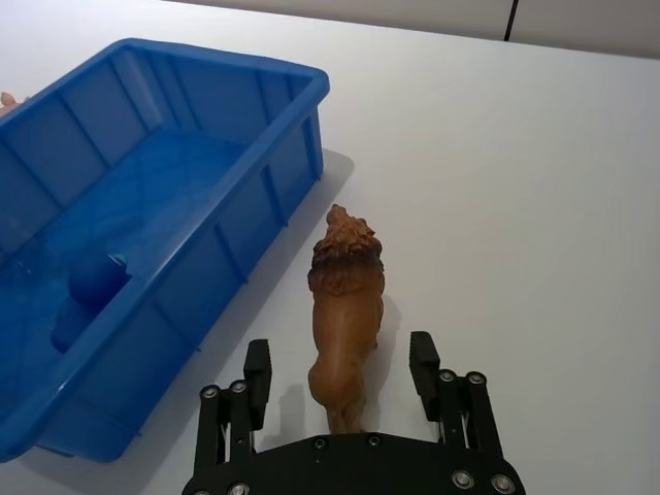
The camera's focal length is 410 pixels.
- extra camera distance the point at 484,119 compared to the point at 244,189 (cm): 11
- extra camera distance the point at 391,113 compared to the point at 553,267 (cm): 10
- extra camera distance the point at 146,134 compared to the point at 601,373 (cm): 14
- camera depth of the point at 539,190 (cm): 27
